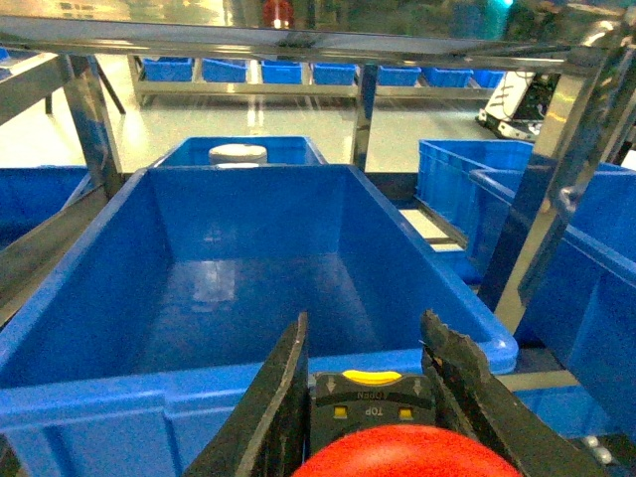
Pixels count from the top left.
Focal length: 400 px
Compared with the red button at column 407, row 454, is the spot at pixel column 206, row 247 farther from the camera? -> yes
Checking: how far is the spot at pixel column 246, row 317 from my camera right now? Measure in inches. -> It's roughly 23.1 in from the lens.
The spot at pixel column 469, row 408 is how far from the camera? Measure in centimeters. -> Looks like 7.1 cm.
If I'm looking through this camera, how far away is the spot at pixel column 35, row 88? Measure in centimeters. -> Roughly 75.2 cm from the viewpoint.
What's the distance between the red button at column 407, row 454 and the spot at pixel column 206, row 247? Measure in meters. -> Just about 0.693 m.
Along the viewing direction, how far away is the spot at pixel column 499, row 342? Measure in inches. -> About 11.2 in.
